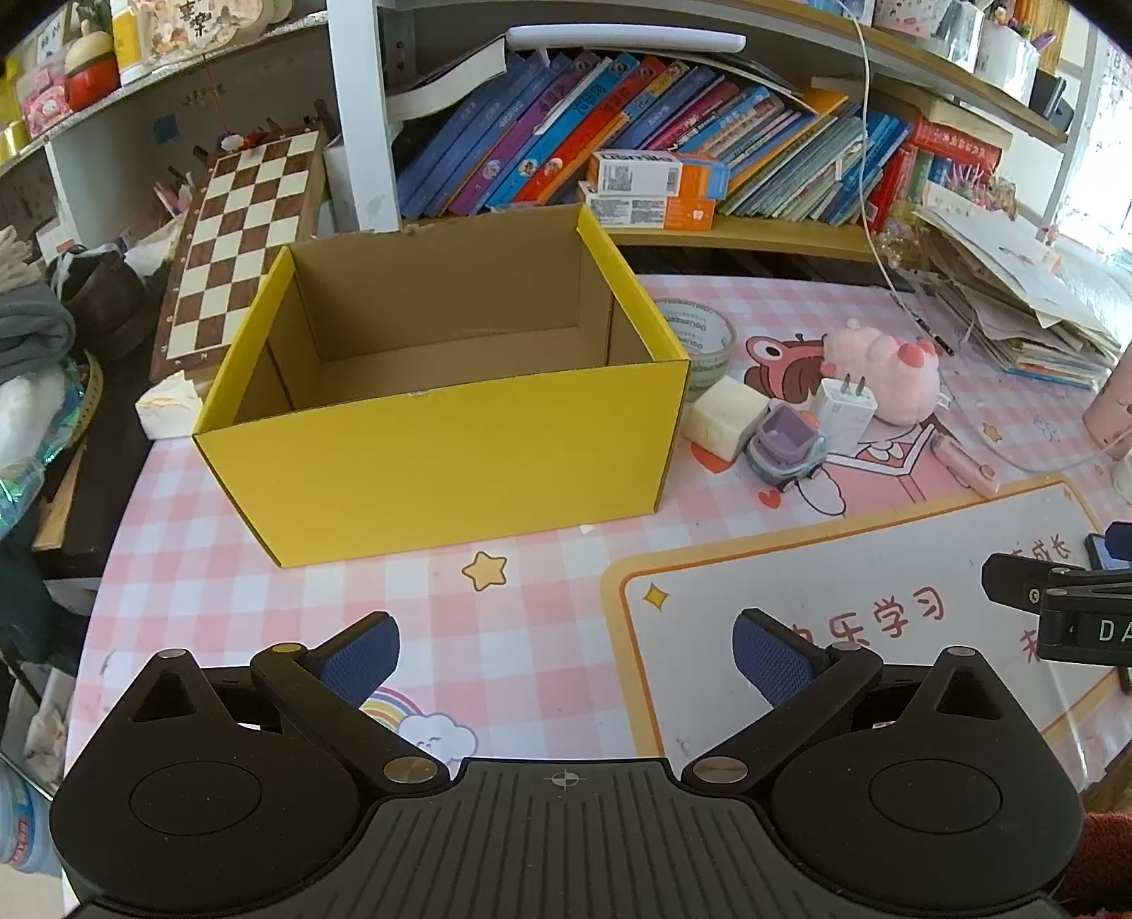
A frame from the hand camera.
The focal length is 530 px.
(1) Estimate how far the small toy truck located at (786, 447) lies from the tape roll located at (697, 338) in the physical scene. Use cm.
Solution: 14.7 centimetres
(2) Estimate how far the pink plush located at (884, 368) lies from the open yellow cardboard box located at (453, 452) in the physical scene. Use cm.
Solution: 32.9 centimetres
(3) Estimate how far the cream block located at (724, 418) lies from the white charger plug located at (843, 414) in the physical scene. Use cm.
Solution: 9.1 centimetres
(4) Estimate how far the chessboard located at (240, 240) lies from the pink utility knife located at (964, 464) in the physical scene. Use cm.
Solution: 67.4 centimetres
